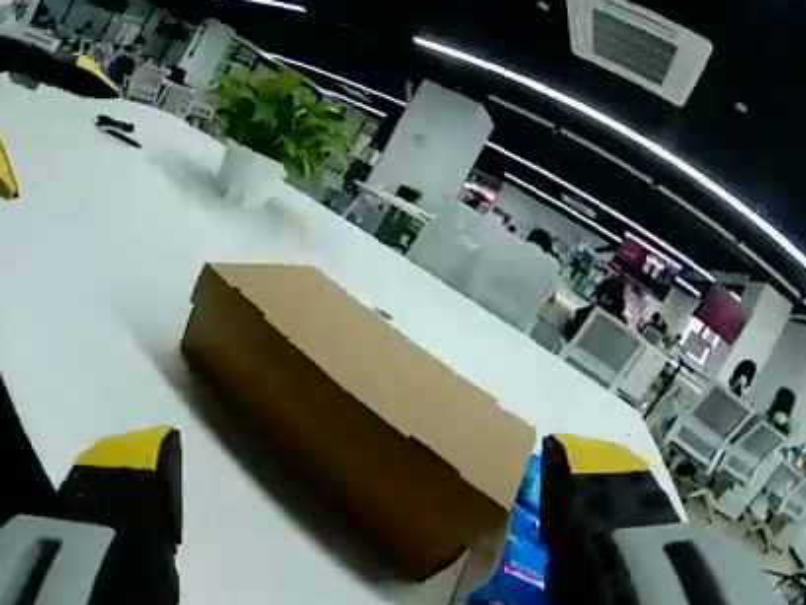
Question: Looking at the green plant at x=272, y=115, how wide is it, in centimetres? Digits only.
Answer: 18.6

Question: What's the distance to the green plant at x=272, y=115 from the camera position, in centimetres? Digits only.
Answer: 84.8

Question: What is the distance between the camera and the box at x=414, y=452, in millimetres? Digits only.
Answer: 233

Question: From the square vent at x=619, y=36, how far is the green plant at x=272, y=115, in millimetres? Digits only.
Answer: 2451

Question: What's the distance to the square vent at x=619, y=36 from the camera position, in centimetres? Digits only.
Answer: 195.0

